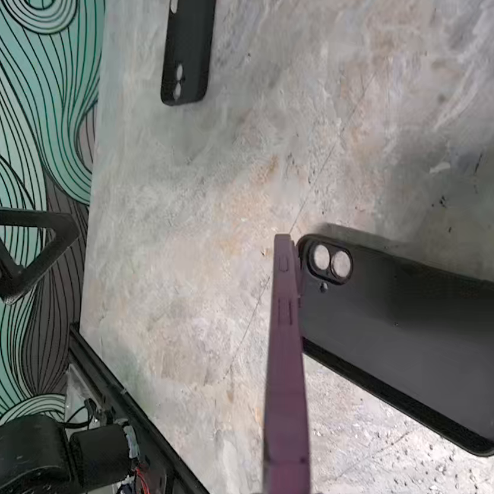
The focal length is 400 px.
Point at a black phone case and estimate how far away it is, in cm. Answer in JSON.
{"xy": [433, 336], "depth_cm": 20.8}
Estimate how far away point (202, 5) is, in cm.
37.2
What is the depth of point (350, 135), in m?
0.251
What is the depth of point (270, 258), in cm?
30.7
